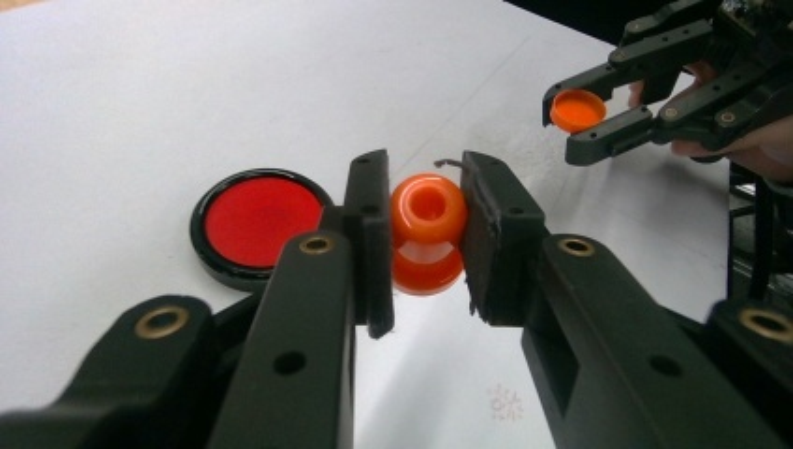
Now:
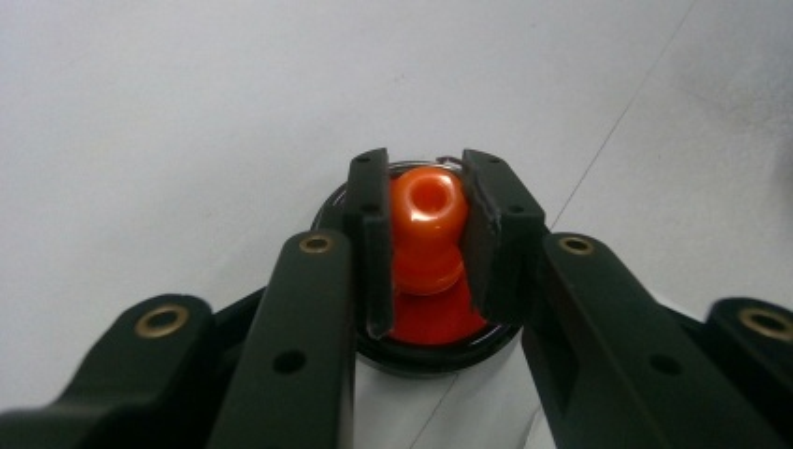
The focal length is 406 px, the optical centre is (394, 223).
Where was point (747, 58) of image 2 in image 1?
[515, 115]
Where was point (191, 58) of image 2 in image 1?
[123, 103]
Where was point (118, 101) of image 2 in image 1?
[66, 130]
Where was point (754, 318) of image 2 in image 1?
on the gripper
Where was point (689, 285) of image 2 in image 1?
hidden
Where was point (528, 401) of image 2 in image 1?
hidden
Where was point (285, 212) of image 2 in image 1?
[182, 200]
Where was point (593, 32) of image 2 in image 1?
[417, 95]
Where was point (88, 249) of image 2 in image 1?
[40, 221]
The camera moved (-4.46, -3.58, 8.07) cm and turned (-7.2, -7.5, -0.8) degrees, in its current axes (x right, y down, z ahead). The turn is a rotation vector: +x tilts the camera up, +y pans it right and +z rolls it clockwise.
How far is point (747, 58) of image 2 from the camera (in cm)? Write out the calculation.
Same point in image 1: (515, 115)
Lens distortion: small
With the camera's turn undone = (515, 115) rotated by (7.2, 7.5, 0.8) degrees = (585, 53)
Shift in x = 585 - 747 = -162 px
Pixels from centre = 585 - 394 = 191 px
Depth = (focal length * move right - pixels from centre * move ahead) / shift = (406 * (-4.46) - 191 * 8.07) / (-162) = (-1810.76 - 1541.37) / (-162) = -3352.13 / (-162) = 20.7 cm
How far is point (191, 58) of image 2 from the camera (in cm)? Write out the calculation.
Same point in image 1: (123, 103)
Lens distortion: small
With the camera's turn undone = (123, 103) rotated by (7.2, 7.5, 0.8) degrees = (186, 53)
Shift in x = 186 - 191 = -5 px, too small to triangulate
Depth by eye ≈ 17.3 cm
